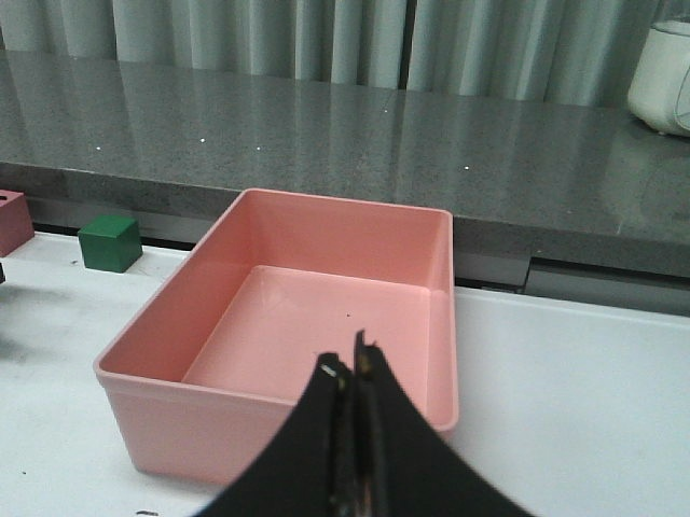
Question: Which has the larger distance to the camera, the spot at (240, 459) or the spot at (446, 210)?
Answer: the spot at (446, 210)

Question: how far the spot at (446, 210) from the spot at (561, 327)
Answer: 17.7 centimeters

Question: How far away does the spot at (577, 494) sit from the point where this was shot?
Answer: 40.1 centimeters

